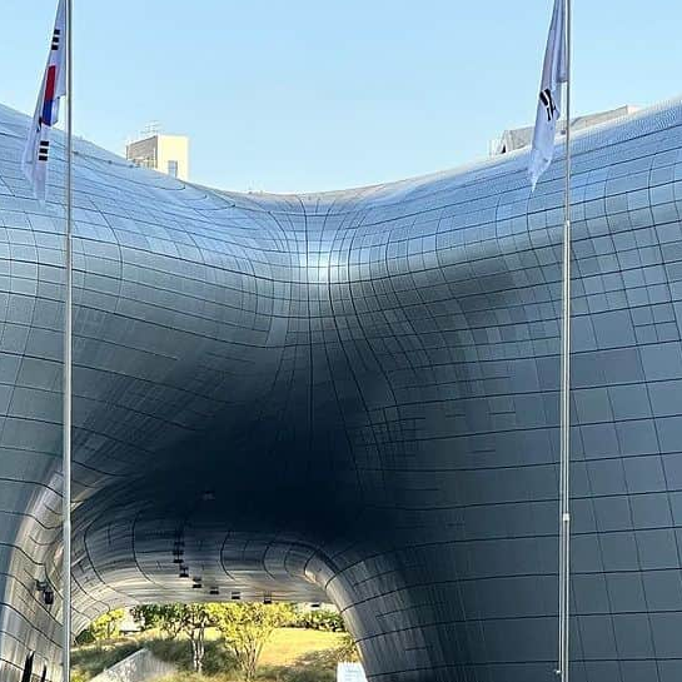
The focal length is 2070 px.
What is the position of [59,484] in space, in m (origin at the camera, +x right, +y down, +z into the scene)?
(-6.55, 3.35, 47.98)

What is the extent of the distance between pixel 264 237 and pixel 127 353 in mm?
6021

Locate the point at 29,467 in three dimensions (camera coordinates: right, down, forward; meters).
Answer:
(-6.83, 2.78, 45.19)

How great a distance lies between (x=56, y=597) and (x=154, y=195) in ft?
36.6

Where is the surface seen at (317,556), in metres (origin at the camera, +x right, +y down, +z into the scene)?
(-0.78, 6.95, 67.17)

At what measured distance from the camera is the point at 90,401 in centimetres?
4853

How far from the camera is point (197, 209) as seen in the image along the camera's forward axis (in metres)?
50.8

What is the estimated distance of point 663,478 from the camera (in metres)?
46.5

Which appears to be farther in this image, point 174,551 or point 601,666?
point 174,551

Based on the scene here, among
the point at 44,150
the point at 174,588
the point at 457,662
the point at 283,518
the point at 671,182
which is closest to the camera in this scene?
the point at 44,150

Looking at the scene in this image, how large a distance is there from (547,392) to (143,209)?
34.1 ft

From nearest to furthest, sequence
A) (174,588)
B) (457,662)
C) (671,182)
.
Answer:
(671,182) < (457,662) < (174,588)

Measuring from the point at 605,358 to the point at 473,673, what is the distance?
33.6 ft

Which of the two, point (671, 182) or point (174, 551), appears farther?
point (174, 551)

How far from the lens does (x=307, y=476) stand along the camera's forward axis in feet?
194

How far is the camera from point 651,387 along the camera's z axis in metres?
46.5

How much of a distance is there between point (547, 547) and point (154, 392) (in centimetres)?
1015

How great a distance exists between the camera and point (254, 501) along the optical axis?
205ft

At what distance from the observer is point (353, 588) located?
65.4m

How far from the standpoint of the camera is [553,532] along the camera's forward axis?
49.6 m

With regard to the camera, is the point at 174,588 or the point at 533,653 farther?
the point at 174,588

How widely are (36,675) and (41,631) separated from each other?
161 inches

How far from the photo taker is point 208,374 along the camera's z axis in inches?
2025
